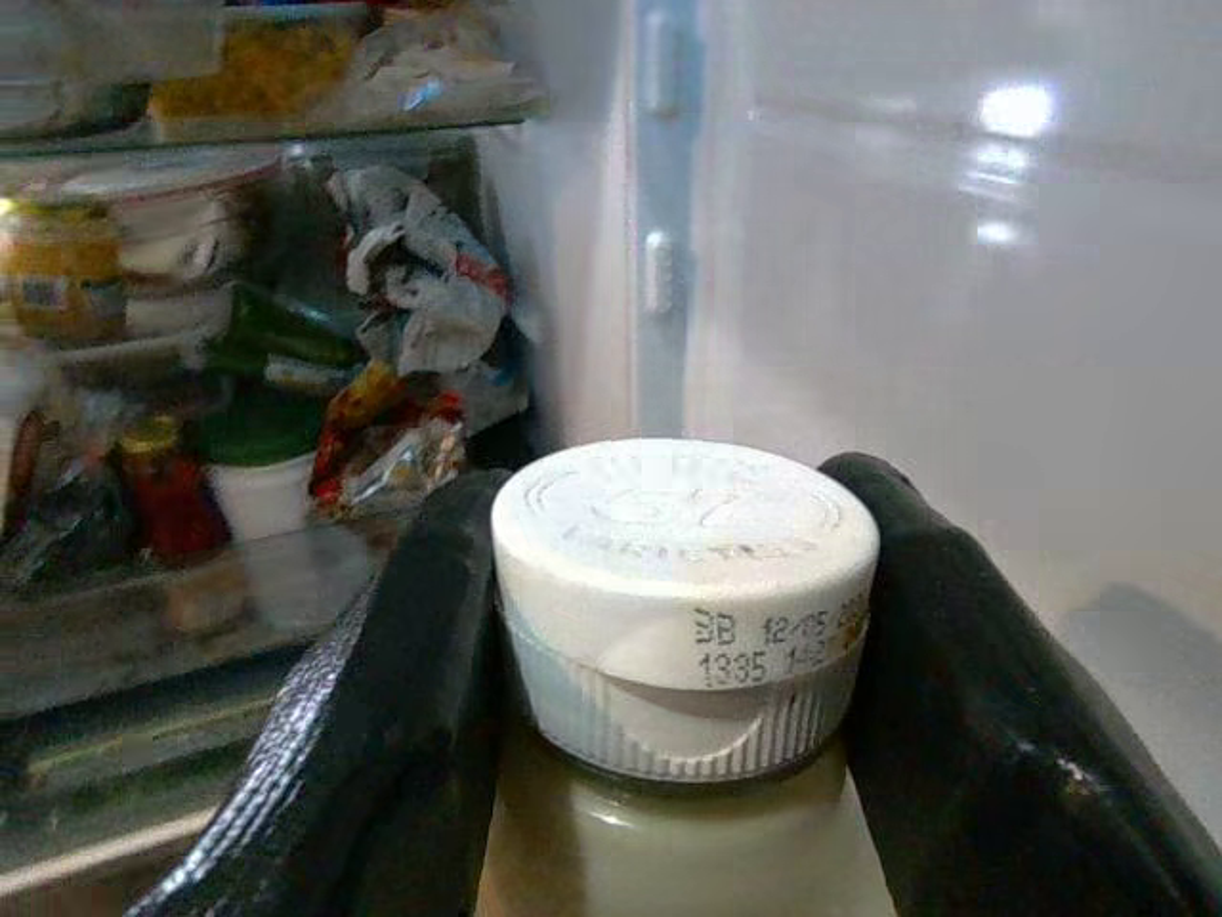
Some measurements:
**Question:** Does the white ribbed bottle cap seen at [686, 598] fit in 20 mm of space side to side? Yes or no?
**Answer:** No.

**Question:** how far away is the white ribbed bottle cap seen at [686, 598] from the camera in this shot
Use millimeters.
**Answer:** 58 mm from the camera.

